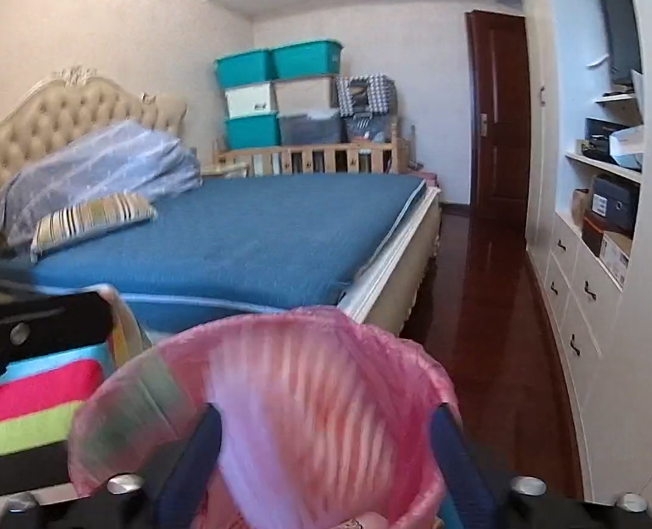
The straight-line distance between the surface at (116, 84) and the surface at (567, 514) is 3.03 m.
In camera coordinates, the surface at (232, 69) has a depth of 3.24 m.
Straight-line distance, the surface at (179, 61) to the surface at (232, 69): 0.54 m.
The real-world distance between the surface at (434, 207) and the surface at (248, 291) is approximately 1.55 m.
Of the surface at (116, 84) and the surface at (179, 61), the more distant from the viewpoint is the surface at (179, 61).
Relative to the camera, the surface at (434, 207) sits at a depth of 2.07 m.
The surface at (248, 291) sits 0.79 m from the camera.
